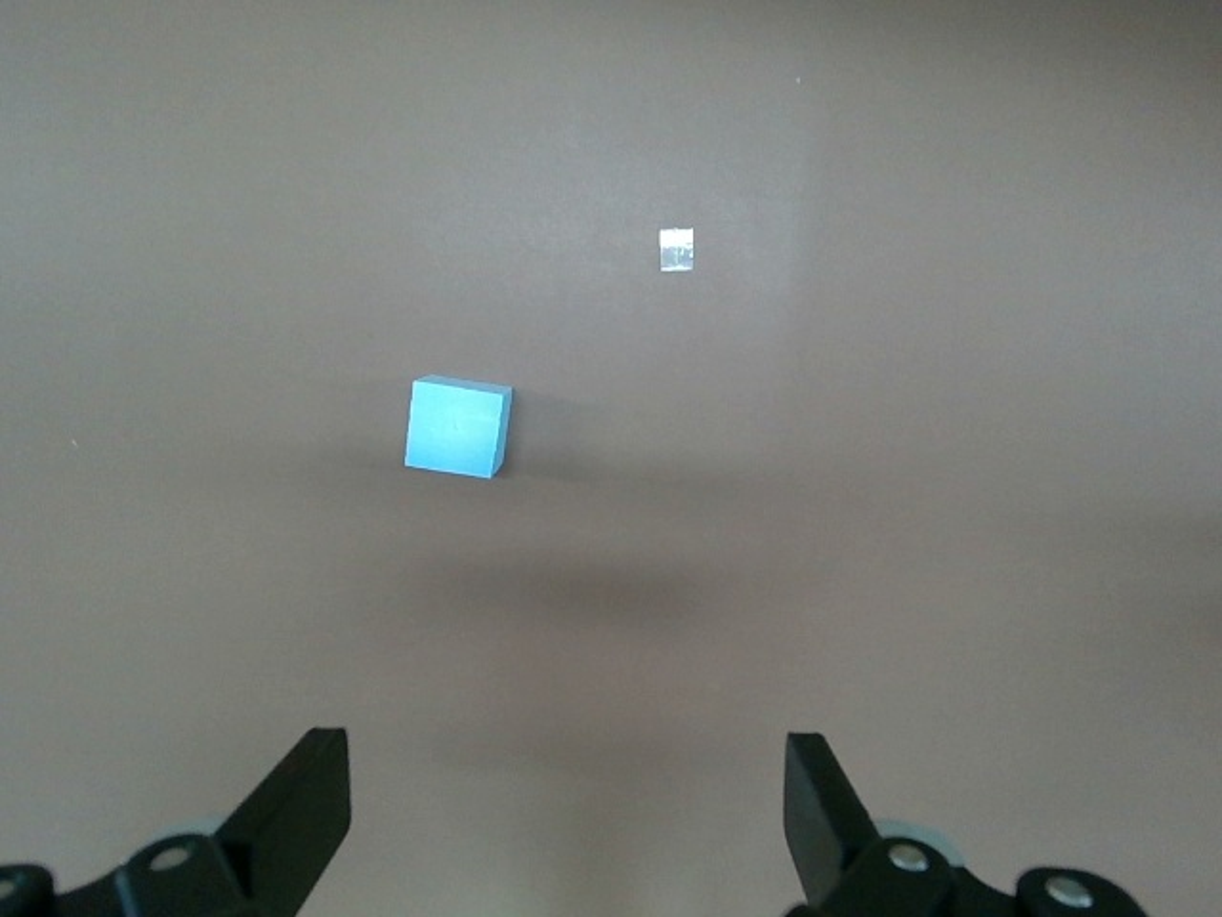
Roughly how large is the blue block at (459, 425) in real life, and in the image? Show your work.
Physical size ≈ 6.7 cm
Endpoints: (410, 419), (506, 432)
Apparent size = √((506 - 410)² + (432 - 419)²) = 97 px
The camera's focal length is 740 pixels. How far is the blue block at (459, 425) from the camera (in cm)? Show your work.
Depth = focal length × physical size / apparent size = 740 × 6.7 / 97 = 51.1 cm
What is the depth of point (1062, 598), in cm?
60.9
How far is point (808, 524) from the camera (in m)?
0.59
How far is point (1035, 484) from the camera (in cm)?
58.9
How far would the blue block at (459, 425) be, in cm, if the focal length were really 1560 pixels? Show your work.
Depth = focal length × physical size / apparent size = 1560 × 6.7 / 97 = 107.8 cm
